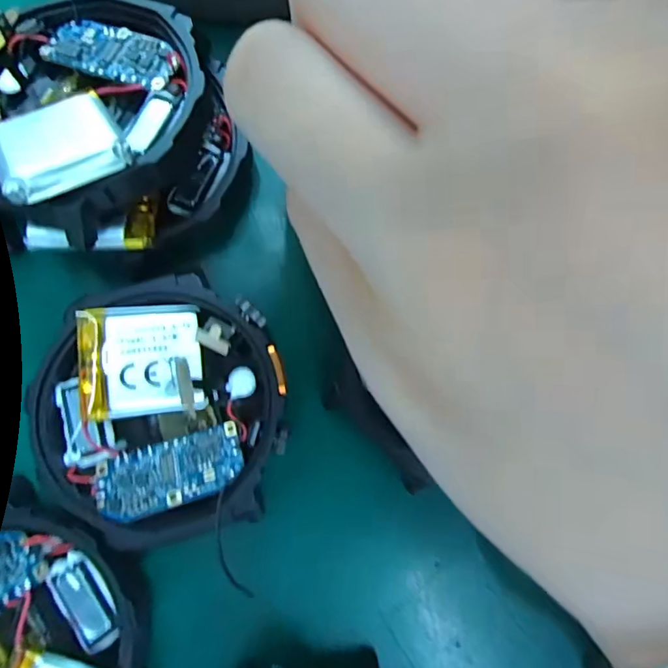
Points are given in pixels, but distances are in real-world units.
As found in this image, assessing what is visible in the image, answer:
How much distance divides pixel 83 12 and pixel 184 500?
103mm

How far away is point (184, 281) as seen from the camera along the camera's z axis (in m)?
0.097

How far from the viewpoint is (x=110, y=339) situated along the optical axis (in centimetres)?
9.1

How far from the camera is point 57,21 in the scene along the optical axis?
9.7 centimetres

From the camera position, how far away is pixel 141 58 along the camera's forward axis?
0.096m

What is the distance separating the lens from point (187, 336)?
3.75 inches

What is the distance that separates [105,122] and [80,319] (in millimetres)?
37

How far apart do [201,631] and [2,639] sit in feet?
0.125

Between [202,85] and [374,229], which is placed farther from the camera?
[374,229]

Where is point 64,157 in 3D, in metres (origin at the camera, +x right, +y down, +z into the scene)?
(-0.046, -0.030, 0.079)

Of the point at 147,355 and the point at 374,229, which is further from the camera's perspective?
the point at 374,229

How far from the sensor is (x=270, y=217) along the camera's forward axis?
0.372 feet

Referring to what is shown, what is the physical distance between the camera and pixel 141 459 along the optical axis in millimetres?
91

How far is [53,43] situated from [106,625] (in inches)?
4.56

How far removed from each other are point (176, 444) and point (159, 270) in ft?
0.117

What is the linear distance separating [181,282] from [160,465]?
0.037m

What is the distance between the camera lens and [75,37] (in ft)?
0.319

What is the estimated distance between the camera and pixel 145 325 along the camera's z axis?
0.094m

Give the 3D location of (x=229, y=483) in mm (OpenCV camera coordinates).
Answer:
(-20, 28, 87)

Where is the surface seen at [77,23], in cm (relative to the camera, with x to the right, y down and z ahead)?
(-5.4, -6.6, 9.8)
